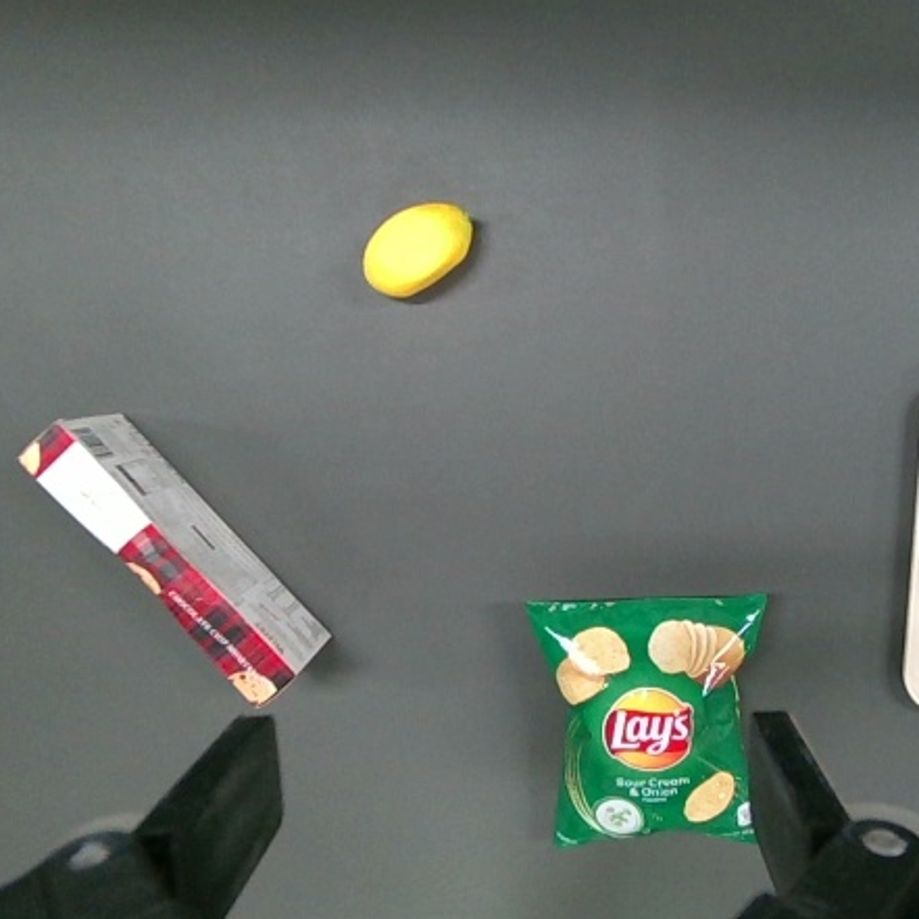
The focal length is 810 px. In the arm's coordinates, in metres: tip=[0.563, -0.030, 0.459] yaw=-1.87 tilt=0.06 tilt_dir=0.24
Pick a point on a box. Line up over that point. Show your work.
Box: pixel (176, 555)
Going straight down, the gripper lands at: (565, 458)
Error right in the picture ~ -0.257 m
Error up in the picture ~ -0.054 m
Picture right, in the arm's axes = (cos(yaw), sin(yaw)) = (cos(-1.87), sin(-1.87)) = (-0.295, -0.956)
Picture up, in the arm's axes = (-sin(yaw), cos(yaw)) = (0.956, -0.295)
Move = error right * picture right + error up * picture up = -0.257 * (-0.295, -0.956) + (-0.054) * (0.956, -0.295) = (0.024, 0.262) m
Target = tip + move = (0.563, -0.030) + (0.024, 0.262) = (0.587, 0.232) m
Length of the move = sqrt(0.024**2 + 0.262**2) = 0.263 m
Lined up before moving (within 0.02 m)? 0.263 >= 0.02, so no
